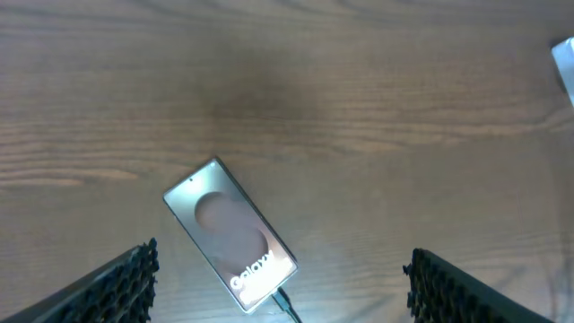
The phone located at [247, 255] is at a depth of 13 inches.
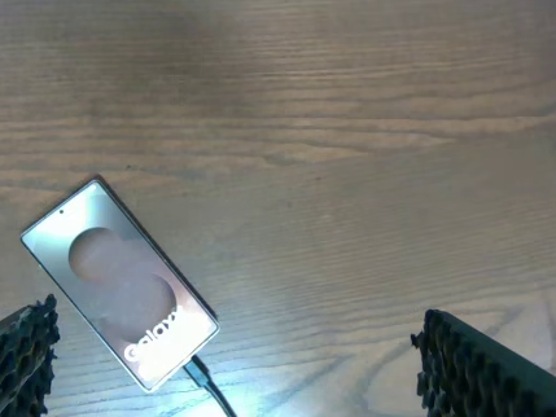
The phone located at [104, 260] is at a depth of 13 inches.
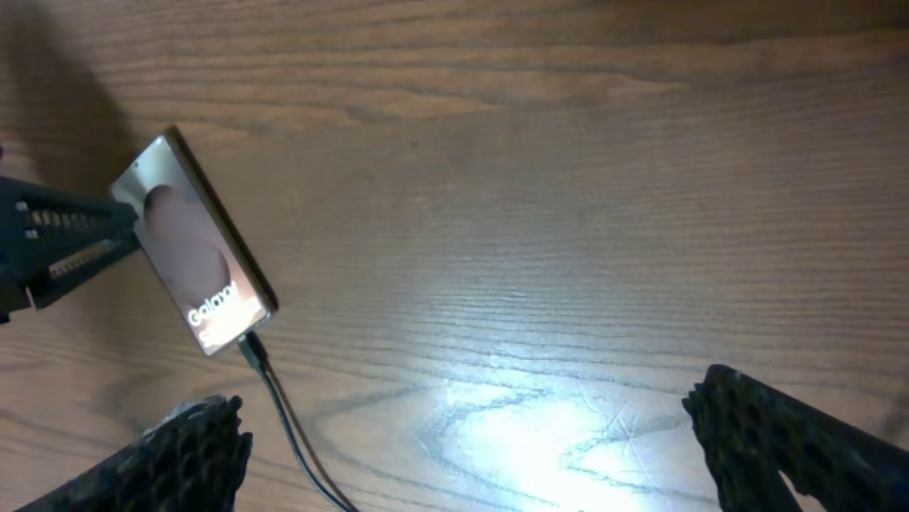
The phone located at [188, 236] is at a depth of 14 inches.
